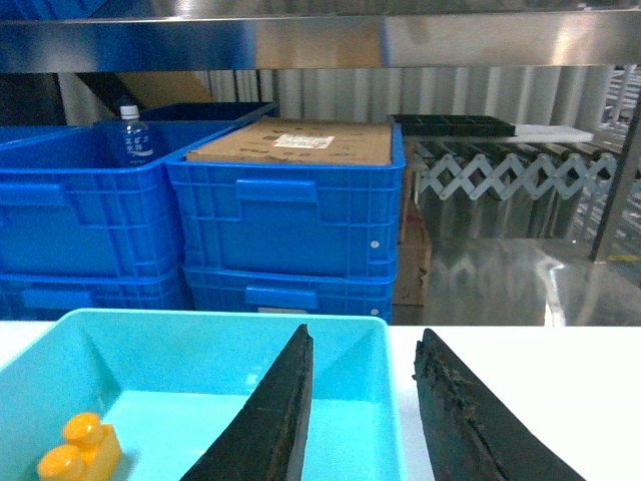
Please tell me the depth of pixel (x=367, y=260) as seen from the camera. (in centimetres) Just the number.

55.1

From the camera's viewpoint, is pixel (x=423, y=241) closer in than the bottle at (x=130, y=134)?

nope

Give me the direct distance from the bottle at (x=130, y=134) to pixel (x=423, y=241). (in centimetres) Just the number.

67.4

